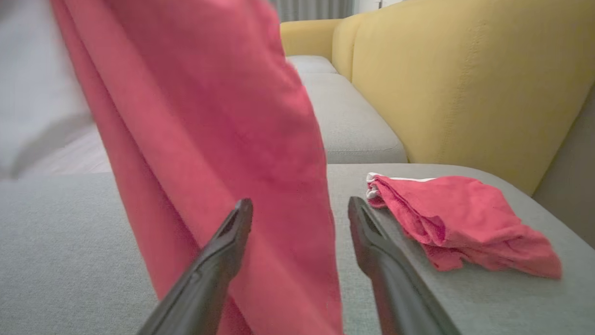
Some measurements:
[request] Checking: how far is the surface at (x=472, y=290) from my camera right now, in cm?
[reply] Approximately 21.2 centimetres.
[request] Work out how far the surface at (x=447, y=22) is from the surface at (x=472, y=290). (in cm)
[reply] They're about 55.2 centimetres apart.
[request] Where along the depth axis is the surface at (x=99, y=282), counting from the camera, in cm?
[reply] About 22.6 centimetres from the camera.
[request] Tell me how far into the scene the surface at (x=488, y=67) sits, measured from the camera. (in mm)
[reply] Its depth is about 459 millimetres.
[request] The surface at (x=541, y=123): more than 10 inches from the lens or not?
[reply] Yes.
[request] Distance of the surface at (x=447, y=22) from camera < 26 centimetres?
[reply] No.
